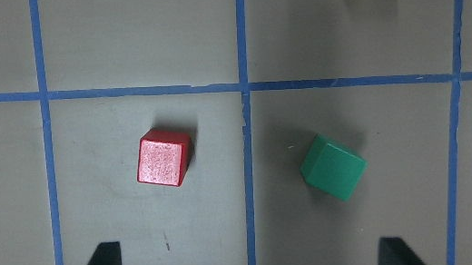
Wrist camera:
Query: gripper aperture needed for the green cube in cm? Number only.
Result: 6.1
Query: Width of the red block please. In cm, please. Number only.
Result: 5.3
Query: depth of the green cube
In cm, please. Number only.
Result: 45.0
